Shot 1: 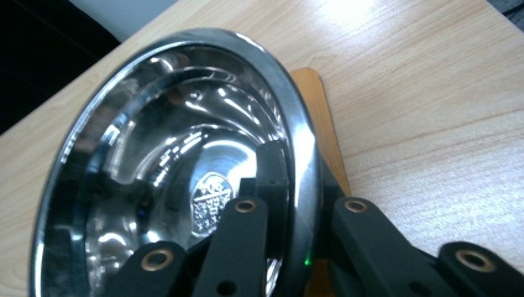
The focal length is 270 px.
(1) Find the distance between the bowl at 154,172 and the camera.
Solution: 16.8 cm
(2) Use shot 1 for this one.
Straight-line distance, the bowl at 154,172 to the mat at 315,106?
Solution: 10.7 cm
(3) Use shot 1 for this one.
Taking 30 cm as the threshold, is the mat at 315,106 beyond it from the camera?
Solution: nope
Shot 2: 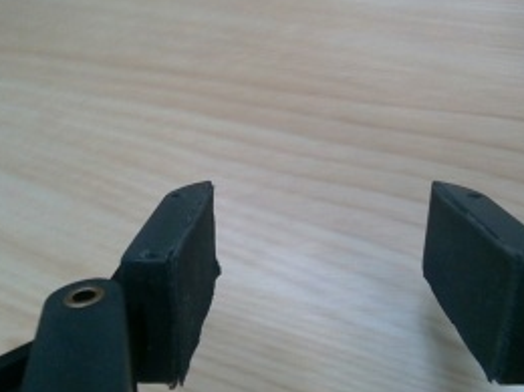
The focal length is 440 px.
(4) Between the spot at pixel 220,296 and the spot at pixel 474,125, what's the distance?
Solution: 10.4 cm
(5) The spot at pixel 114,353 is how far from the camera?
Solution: 5.6 cm
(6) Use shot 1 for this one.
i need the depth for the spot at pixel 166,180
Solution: 16.6 cm
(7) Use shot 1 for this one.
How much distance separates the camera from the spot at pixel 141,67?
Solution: 13.6 cm
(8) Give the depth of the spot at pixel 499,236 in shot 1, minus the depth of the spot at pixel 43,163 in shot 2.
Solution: -11.8 cm
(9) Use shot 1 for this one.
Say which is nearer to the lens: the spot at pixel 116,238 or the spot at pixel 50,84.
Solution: the spot at pixel 116,238
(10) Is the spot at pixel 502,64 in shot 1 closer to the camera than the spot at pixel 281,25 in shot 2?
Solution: yep
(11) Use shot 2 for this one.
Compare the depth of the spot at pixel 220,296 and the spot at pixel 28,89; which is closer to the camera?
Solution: the spot at pixel 220,296
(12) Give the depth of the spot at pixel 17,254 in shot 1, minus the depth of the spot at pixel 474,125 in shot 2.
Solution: 9.3 cm
